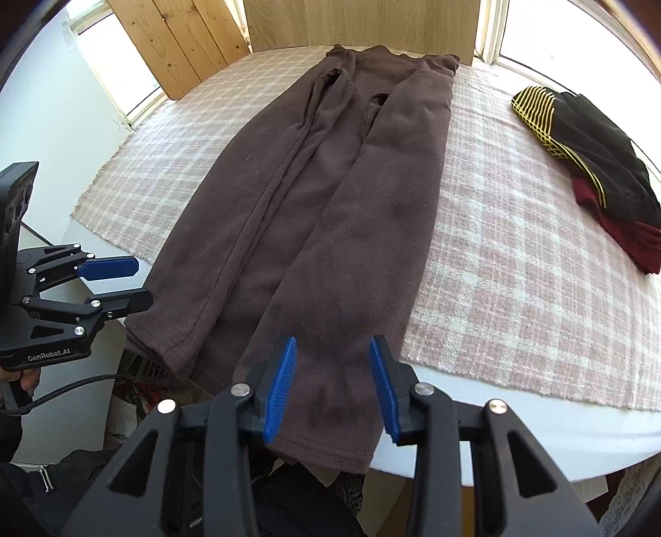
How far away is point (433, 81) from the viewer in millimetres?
249

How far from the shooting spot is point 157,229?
0.761 feet

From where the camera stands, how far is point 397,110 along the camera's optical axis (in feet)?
0.720

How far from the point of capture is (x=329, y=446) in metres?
0.117

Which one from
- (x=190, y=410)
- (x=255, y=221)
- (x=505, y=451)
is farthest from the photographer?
(x=255, y=221)

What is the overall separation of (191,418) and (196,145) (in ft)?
1.139

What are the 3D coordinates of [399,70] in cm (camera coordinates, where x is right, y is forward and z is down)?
(10.5, 28.7, -31.5)

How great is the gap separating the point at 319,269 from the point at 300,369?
0.206 feet

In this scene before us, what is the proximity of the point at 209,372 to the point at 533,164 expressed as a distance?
397mm

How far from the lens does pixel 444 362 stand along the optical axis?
15.3cm

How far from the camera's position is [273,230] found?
200mm

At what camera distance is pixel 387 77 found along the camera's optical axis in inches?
11.13

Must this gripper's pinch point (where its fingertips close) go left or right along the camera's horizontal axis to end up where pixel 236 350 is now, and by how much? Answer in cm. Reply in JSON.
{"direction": "left", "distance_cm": 6.8}

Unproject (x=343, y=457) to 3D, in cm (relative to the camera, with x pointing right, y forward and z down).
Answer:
(0.6, 11.3, 9.9)

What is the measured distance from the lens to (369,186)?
0.602 ft

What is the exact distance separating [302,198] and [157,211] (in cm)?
18.4

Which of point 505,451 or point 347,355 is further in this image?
point 347,355

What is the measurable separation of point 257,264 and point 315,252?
2.04 inches

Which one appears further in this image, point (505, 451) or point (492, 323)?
point (492, 323)

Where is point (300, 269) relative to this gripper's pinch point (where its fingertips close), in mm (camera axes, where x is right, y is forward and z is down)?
(-21, 35, -41)

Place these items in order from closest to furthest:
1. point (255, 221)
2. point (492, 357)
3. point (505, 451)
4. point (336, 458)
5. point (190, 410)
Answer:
point (505, 451)
point (190, 410)
point (336, 458)
point (492, 357)
point (255, 221)

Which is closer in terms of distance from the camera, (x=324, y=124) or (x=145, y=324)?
(x=145, y=324)

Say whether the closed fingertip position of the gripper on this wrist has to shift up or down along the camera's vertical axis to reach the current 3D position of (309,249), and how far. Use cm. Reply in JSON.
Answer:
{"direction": "up", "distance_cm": 5.4}

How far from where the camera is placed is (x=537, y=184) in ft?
0.663

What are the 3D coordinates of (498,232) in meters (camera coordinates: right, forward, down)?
(0.145, 0.185, -0.038)

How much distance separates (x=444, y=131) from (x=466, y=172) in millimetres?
50

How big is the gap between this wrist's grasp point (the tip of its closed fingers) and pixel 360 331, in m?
0.022
